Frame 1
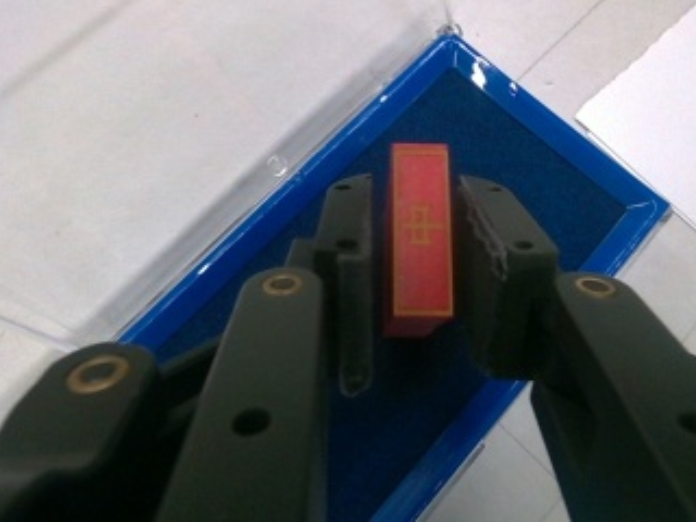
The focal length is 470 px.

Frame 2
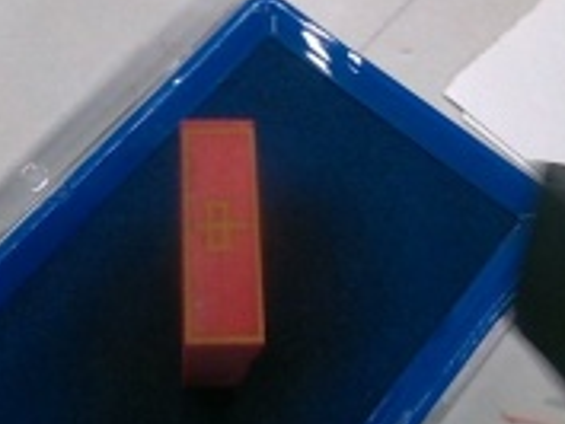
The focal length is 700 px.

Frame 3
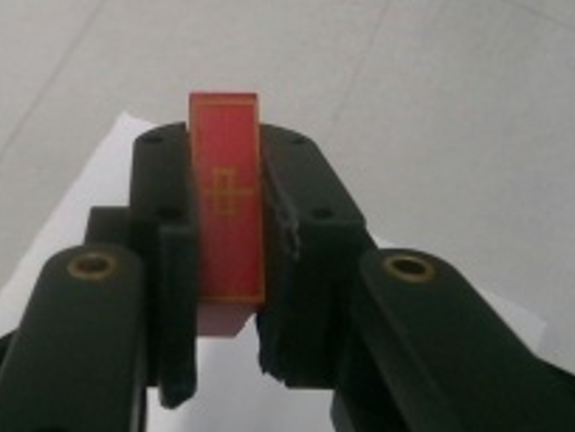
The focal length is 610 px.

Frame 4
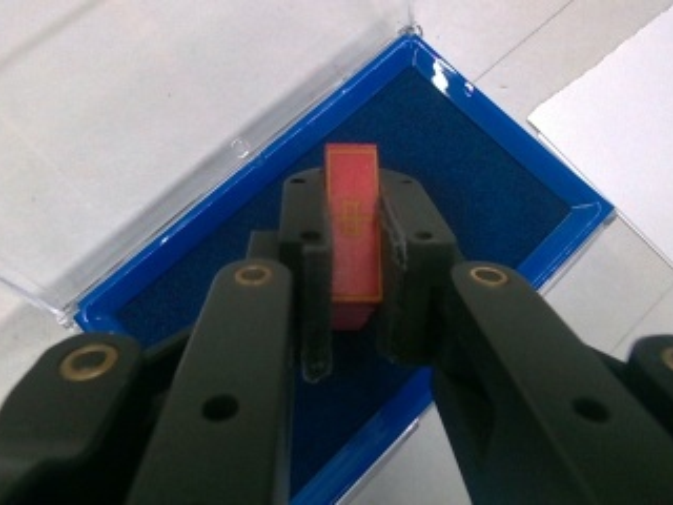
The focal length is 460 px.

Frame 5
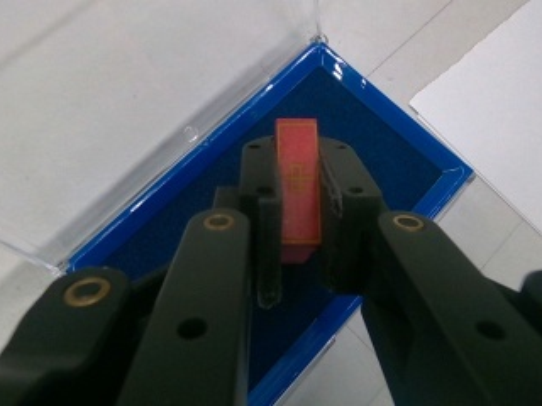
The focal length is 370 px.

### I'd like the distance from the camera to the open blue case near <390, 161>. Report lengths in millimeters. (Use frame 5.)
The camera sees the open blue case near <390, 161> at a depth of 143 mm.

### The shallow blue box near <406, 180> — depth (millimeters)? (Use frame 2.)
Looking through the camera, the shallow blue box near <406, 180> is about 148 mm away.

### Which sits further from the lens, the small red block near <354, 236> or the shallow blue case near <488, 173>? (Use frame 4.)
Between the small red block near <354, 236> and the shallow blue case near <488, 173>, the one that lies farther from the camera is the shallow blue case.

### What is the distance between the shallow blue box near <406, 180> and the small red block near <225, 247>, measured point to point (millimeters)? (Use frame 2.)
The Euclidean distance from the shallow blue box near <406, 180> to the small red block near <225, 247> measures 62 mm.

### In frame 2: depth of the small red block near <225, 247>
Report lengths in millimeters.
The scene depth at the small red block near <225, 247> is 96 mm.

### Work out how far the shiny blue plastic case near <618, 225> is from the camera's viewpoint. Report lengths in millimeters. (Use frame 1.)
Seen from the camera, the shiny blue plastic case near <618, 225> lies at a depth of 125 mm.

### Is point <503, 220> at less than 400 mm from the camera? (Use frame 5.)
Yep

